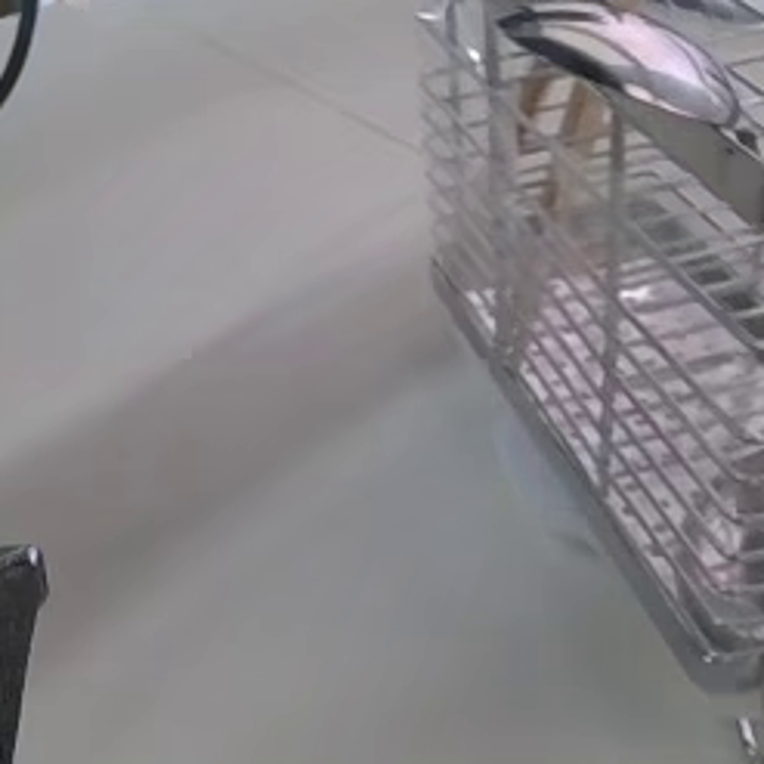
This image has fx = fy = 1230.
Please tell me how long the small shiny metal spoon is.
Measured along its longest side, the small shiny metal spoon is about 1.6 inches.

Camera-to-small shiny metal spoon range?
The small shiny metal spoon appears at a camera distance of 8.3 inches.

